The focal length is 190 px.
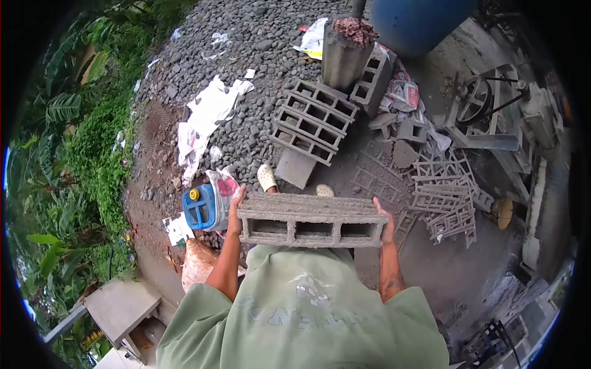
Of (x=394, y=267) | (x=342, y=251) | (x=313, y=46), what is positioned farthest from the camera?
(x=313, y=46)

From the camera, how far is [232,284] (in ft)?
1.309

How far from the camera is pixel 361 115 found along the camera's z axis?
1.011 metres

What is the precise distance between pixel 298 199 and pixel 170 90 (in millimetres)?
1913

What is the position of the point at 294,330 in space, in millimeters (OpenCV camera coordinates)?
(0, 167, 190)

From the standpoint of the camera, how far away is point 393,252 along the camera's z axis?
46.3 centimetres

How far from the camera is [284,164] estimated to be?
3.732ft

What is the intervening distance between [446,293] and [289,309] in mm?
2000

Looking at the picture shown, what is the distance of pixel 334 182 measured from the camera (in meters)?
1.236

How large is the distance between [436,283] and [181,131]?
9.027 ft

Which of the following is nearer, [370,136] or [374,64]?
[374,64]

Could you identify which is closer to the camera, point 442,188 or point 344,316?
point 344,316

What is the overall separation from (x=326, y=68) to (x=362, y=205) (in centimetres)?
77.8

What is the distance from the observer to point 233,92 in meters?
1.285

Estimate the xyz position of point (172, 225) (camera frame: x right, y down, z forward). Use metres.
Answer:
(-1.234, 0.304, 1.616)

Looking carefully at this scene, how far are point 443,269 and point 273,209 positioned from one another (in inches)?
65.80

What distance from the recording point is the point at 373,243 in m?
0.461

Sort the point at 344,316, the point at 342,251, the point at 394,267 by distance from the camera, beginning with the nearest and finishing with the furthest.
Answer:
1. the point at 344,316
2. the point at 394,267
3. the point at 342,251

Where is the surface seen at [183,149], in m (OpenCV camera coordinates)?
(-0.950, -0.396, 1.385)

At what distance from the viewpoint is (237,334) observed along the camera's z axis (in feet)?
0.570

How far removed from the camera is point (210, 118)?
4.321ft

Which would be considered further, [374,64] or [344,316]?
[374,64]

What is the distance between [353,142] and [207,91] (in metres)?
1.259
